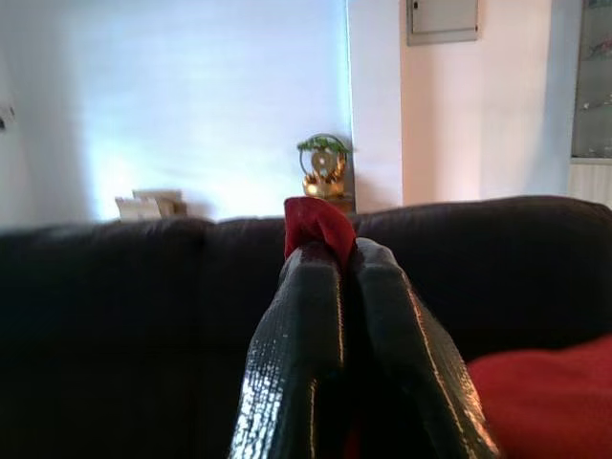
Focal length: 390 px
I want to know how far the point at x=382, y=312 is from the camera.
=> 0.062 m
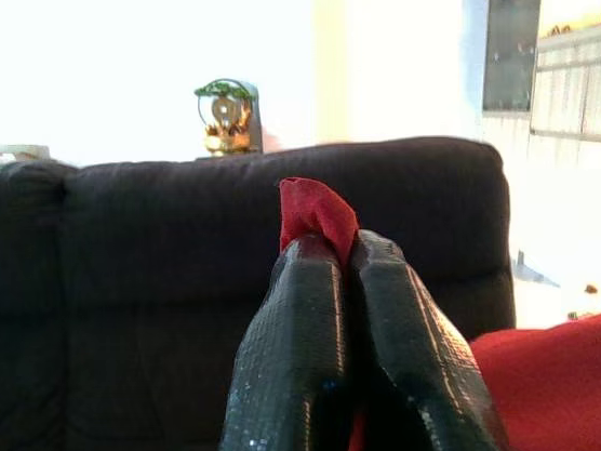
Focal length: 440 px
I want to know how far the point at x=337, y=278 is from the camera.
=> 0.071 m
